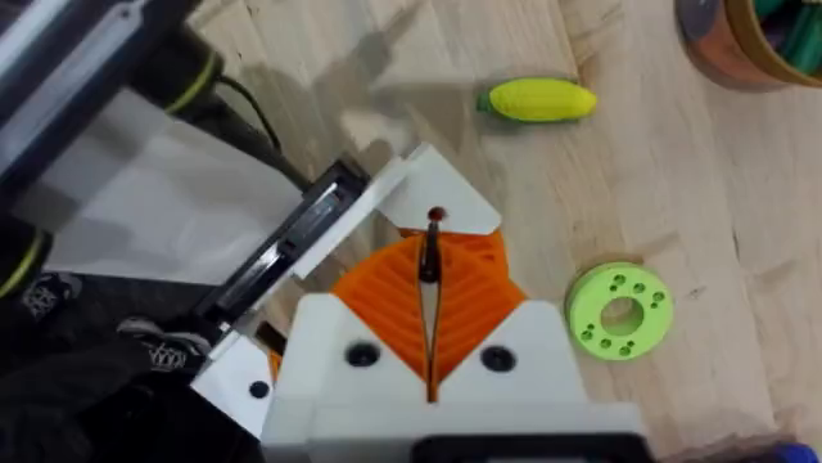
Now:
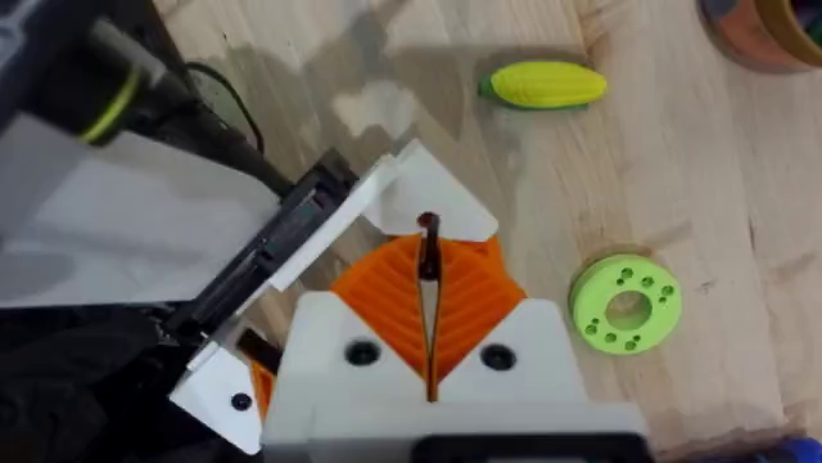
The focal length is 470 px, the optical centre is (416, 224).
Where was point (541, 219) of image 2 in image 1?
[537, 228]
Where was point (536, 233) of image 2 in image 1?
[532, 241]
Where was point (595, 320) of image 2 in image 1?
[590, 326]
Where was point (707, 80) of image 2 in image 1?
[688, 98]
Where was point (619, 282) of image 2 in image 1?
[612, 288]
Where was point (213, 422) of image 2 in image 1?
[232, 411]
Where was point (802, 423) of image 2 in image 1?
[792, 429]
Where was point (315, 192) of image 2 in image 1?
[335, 186]
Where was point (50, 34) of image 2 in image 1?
[158, 14]
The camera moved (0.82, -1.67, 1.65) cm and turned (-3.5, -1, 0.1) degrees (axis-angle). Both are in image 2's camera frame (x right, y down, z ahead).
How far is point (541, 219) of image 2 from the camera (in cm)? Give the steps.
In image 1: (537, 228)
Lens distortion: small
With the camera's turn undone = (537, 228) rotated by (3.5, 1, -0.1) degrees = (546, 199)
Parallax in y = 199 - 219 = -20 px
Pixels from centre = 199 - 224 = -25 px
Depth = (focal length × move down - pixels from centre × move ahead) / parallax = (470 × (-1.67) - (-25) × 1.65) / (-20) = (-784.9 - (-41.25)) / (-20) = -743.65 / (-20) = 37.2 cm
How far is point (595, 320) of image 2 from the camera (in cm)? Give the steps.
In image 1: (590, 326)
Lens distortion: small
With the camera's turn undone = (590, 326) rotated by (3.5, 1, -0.1) degrees = (598, 297)
Parallax in y = 297 - 320 = -23 px
Pixels from centre = 297 - 224 = 73 px
Depth = (focal length × move down - pixels from centre × move ahead) / parallax = (470 × (-1.67) - 73 × 1.65) / (-23) = (-784.9 - 120.45) / (-23) = -905.35 / (-23) = 39.4 cm
